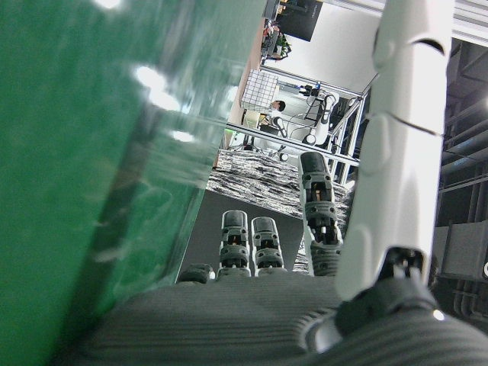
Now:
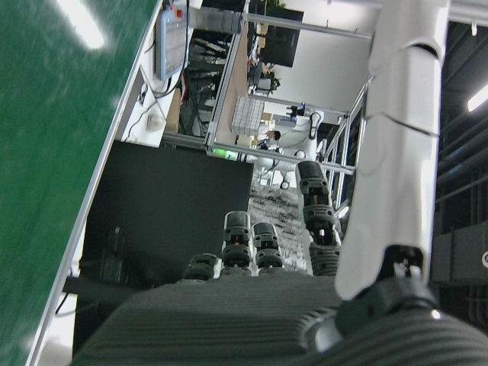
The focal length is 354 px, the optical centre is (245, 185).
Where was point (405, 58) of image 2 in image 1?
moved
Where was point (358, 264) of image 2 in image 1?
on the gripper
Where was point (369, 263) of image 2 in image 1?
on the gripper
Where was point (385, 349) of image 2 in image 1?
on the gripper
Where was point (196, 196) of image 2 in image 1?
hidden
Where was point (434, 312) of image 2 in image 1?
on the gripper
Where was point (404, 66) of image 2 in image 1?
moved
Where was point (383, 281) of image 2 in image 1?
on the gripper
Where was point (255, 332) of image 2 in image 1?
on the gripper
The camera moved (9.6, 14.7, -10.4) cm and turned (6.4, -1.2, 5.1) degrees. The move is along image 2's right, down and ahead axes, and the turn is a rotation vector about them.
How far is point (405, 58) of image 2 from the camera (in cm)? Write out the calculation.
In image 1: it moved, so can't triangulate
Depth ≈ 7.4 cm
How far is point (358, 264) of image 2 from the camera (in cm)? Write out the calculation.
In image 1: it moves with the camera, so can't triangulate
Depth ≈ 7.1 cm
